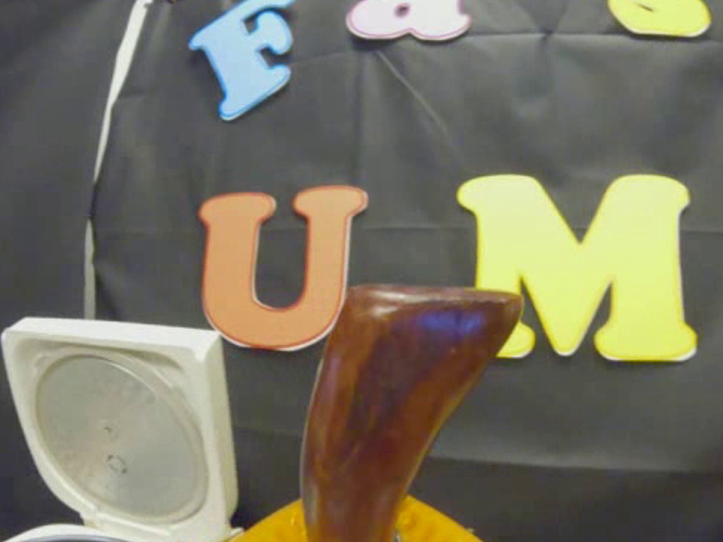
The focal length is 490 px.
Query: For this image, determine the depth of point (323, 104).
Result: 83.2 cm
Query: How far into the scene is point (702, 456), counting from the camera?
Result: 50.1 cm
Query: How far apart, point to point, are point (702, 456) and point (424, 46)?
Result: 89.4 cm
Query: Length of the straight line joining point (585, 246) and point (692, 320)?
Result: 20.3 cm
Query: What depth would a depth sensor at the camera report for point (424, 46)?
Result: 78.8 cm
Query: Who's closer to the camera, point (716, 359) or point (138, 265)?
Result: point (716, 359)
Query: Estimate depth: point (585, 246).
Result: 64.0 cm
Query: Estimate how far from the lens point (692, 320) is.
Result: 55.5 cm
